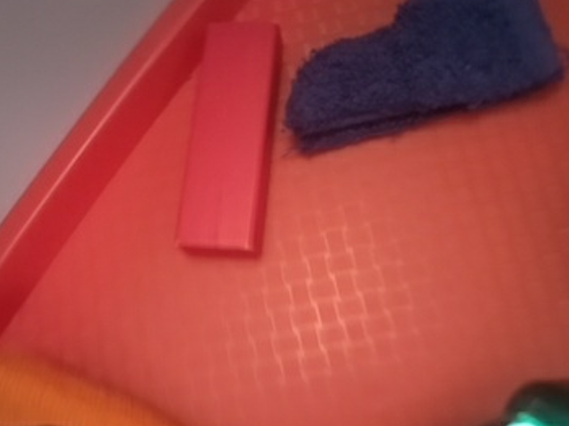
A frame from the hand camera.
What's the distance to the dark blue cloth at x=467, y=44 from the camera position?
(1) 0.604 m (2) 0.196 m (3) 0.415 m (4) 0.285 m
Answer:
2
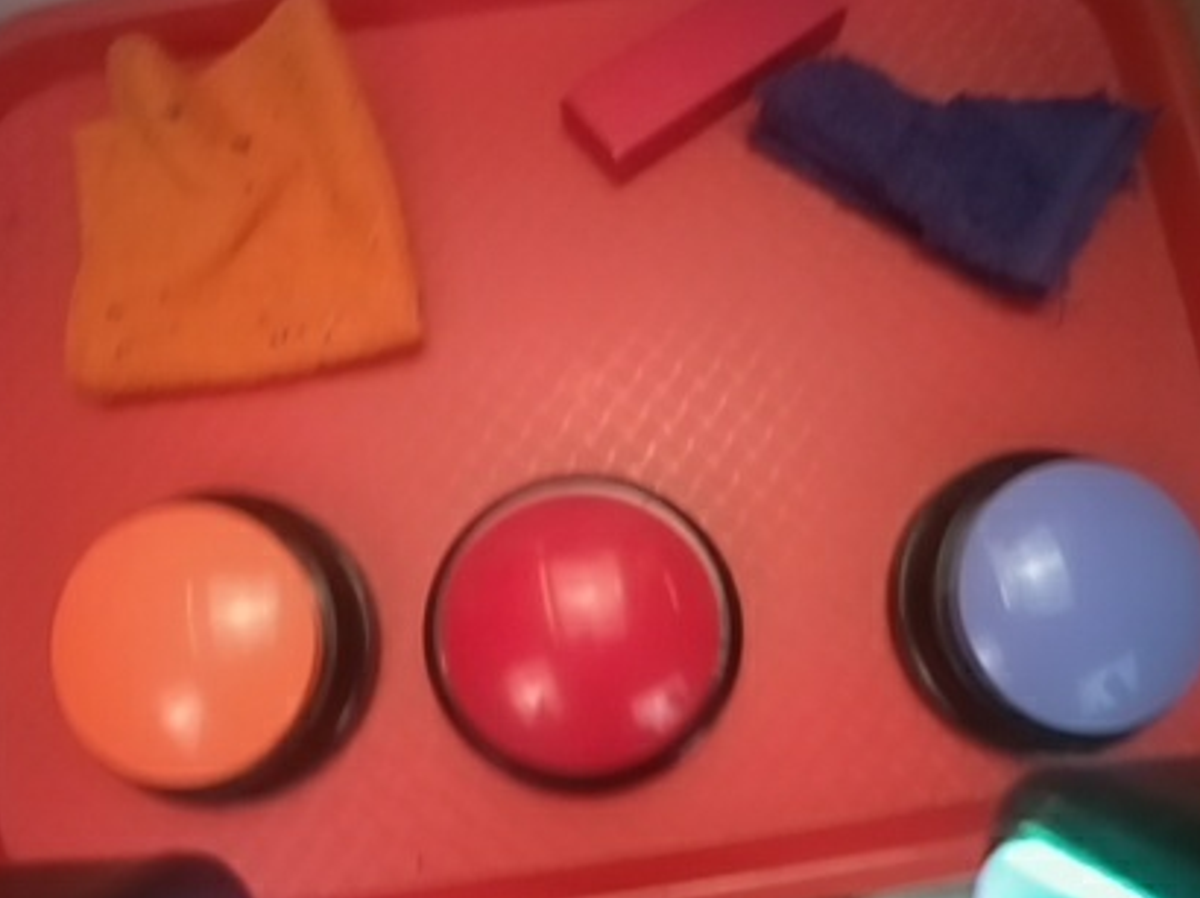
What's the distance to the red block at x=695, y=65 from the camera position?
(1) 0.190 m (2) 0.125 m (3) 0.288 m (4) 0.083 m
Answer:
3
